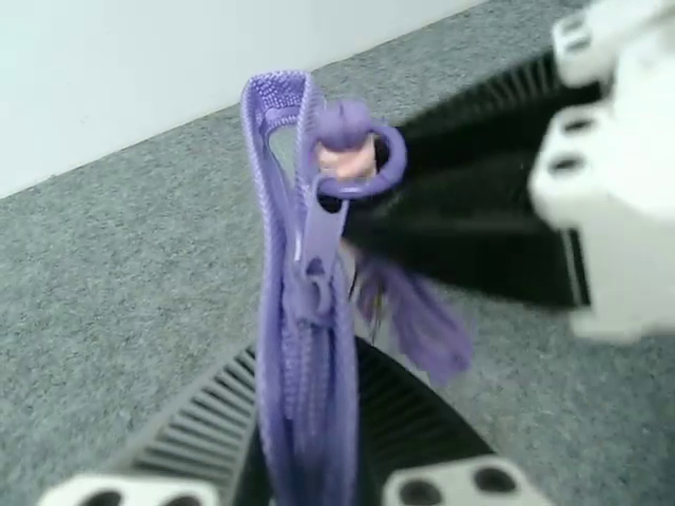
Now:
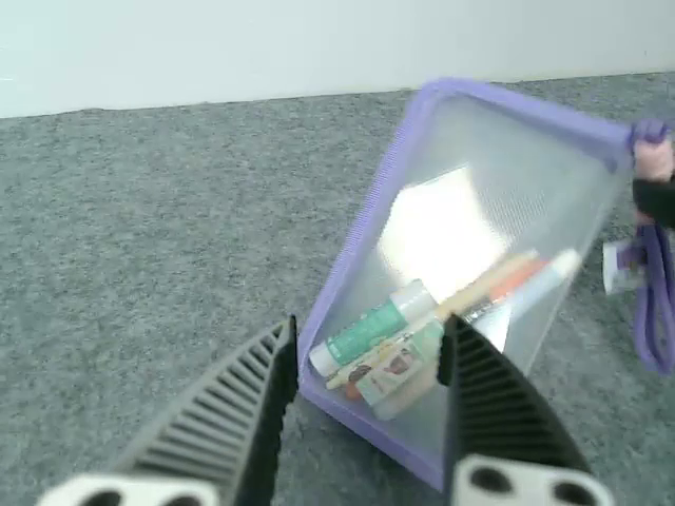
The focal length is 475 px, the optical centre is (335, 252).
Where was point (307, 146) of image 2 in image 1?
[169, 183]
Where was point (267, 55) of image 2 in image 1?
[96, 110]
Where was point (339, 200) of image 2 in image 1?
[214, 226]
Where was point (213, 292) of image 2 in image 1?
[113, 361]
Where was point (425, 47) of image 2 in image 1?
[252, 53]
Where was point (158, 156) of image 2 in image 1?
[18, 247]
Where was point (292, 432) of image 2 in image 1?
hidden
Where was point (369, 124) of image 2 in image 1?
[224, 142]
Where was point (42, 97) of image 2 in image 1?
out of view
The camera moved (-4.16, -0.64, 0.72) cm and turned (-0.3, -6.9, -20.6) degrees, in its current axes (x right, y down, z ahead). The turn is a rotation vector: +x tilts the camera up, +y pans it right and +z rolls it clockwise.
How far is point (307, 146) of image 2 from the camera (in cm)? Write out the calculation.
In image 1: (169, 183)
Lens distortion: small
With the camera's turn undone = (169, 183) rotated by (0.3, 6.9, 20.6) degrees = (263, 140)
Shift in x = 263 − 307 = -44 px
Pixels from centre = 263 − 335 = -72 px
Depth = (focal length × move right − pixels from centre × move ahead) / shift = (475 × (-4.16) − (-72) × 0.72) / (-44) = (-1976 − (-51.84)) / (-44) = -1924.16 / (-44) = 43.7 cm
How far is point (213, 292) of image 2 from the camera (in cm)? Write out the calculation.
In image 1: (113, 361)
Lens distortion: small
With the camera's turn undone = (113, 361) rotated by (0.3, 6.9, 20.6) degrees = (156, 282)
Shift in x = 156 − 213 = -57 px
Pixels from centre = 156 − 335 = -179 px
Depth = (focal length × move right − pixels from centre × move ahead) / shift = (475 × (-4.16) − (-179) × 0.72) / (-57) = (-1976 − (-128.88)) / (-57) = -1847.12 / (-57) = 32.4 cm
